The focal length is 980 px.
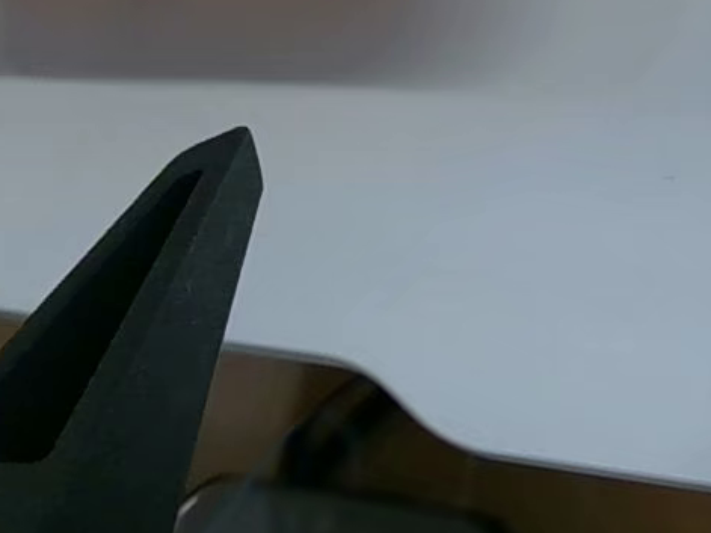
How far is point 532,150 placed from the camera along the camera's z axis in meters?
0.35

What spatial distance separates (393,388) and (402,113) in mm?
106

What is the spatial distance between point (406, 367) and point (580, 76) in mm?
126

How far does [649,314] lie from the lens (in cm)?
31.6

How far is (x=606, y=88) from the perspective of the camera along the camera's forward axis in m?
0.35

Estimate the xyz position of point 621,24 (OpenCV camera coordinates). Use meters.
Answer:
(0.101, -0.092, 0.357)

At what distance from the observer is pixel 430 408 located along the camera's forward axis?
329mm

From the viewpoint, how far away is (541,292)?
1.086 feet

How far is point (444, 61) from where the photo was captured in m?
0.38

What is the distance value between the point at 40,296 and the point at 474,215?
0.17 m

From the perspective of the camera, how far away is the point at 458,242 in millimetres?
348

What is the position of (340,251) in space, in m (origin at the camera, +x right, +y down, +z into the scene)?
(-0.004, -0.006, 0.362)

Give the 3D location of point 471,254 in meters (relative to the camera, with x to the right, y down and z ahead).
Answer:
(0.042, -0.004, 0.344)

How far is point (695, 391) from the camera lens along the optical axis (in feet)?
0.99

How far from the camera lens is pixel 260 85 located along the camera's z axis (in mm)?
401
